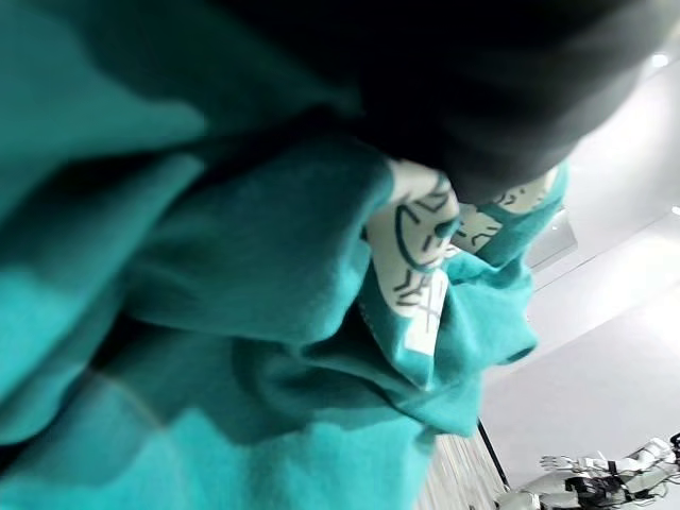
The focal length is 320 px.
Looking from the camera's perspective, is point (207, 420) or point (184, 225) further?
point (207, 420)

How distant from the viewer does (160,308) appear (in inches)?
2.75

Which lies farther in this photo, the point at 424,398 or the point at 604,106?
the point at 424,398

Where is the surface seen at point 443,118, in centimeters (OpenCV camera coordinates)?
(2.1, -3.2, 7.0)

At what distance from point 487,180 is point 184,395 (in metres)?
0.095

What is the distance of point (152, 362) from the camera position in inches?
3.11

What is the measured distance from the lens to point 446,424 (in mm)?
120

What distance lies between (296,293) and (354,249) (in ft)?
0.049

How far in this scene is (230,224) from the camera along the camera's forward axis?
62 millimetres

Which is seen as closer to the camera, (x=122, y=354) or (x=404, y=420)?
(x=122, y=354)

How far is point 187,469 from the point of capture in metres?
0.084

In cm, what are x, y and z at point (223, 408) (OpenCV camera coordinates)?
(-3.4, 3.9, 8.8)

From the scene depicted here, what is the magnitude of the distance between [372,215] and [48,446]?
84 millimetres

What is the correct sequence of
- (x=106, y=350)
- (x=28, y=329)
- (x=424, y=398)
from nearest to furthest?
(x=28, y=329) → (x=106, y=350) → (x=424, y=398)

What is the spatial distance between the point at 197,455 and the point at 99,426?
2.5 centimetres

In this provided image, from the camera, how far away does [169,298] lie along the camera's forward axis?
0.225 ft

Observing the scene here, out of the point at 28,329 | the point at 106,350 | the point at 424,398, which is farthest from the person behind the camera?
the point at 424,398

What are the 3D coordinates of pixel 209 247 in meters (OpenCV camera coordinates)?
(-0.028, -0.004, 0.064)

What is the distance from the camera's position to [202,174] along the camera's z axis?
0.064 meters

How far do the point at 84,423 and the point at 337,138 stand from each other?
0.272 feet

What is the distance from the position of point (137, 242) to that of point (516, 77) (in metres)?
0.078

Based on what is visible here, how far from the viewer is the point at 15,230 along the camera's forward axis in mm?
52

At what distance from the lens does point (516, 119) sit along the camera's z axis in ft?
0.220
